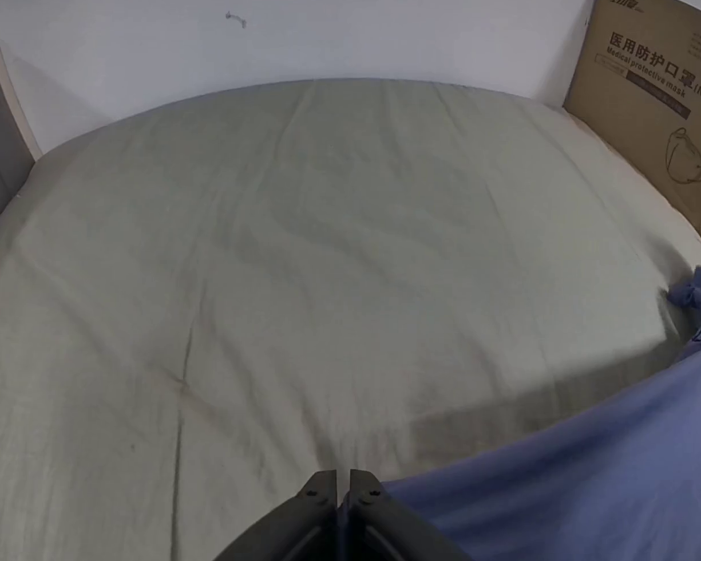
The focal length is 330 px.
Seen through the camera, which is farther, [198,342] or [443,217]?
[443,217]

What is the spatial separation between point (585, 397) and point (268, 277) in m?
0.273

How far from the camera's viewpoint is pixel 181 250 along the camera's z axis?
283 millimetres

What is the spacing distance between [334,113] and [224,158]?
0.211 metres

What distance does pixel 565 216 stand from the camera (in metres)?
0.354

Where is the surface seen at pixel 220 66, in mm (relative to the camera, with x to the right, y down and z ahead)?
(-289, -509, 619)

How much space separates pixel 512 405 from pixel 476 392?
0.094 feet

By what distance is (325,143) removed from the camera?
1.392ft

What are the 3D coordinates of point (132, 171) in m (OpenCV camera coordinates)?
(-0.319, -0.176, 0.402)

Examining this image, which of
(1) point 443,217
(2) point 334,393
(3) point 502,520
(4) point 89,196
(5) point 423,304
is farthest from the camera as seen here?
(4) point 89,196

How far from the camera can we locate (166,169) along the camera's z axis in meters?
0.395

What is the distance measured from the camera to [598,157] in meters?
0.543

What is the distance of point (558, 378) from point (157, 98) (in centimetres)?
91.1

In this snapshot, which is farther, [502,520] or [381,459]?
[381,459]

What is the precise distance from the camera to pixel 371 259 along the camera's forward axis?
278 millimetres

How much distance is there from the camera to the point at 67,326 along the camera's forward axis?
0.734 feet

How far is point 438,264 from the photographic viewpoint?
0.278 m

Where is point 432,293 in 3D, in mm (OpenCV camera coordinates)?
(66, 10, 256)

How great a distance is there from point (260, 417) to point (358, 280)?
0.427ft

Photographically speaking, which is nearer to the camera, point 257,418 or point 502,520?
point 502,520

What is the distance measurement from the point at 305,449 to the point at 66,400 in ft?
0.659

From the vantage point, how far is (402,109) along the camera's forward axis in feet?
1.768

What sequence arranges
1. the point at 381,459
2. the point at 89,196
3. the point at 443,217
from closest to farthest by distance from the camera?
the point at 381,459
the point at 443,217
the point at 89,196
